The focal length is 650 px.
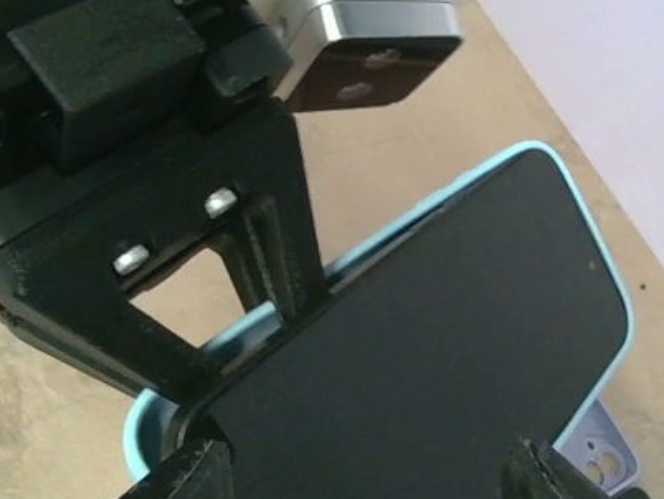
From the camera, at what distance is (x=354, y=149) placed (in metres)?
0.519

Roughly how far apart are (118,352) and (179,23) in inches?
2.33

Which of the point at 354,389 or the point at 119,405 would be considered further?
the point at 119,405

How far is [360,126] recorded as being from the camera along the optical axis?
1.760 ft

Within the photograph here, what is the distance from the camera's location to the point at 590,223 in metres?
0.198

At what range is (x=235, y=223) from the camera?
0.513 ft

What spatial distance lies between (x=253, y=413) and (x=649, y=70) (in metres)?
0.542

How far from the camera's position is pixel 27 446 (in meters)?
0.331

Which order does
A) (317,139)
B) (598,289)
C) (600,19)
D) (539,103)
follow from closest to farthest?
(598,289) → (317,139) → (600,19) → (539,103)

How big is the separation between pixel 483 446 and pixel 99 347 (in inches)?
3.62

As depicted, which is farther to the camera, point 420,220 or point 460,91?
point 460,91

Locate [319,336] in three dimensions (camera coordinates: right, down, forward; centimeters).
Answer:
(-0.2, 1.8, 13.5)

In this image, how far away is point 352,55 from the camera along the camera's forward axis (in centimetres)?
15.6

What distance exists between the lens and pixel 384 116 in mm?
554

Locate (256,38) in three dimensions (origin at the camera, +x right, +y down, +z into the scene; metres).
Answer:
(-0.014, -0.040, 0.124)

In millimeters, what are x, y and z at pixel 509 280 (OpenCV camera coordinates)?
(48, 8, 172)

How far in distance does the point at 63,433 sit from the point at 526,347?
10.39 inches

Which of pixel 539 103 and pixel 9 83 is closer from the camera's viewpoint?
pixel 9 83

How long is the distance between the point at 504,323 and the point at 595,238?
5.4 cm

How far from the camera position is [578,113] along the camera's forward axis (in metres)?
0.616

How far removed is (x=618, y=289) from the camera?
0.201 m

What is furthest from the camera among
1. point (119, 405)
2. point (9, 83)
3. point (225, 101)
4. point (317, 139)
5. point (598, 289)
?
point (317, 139)
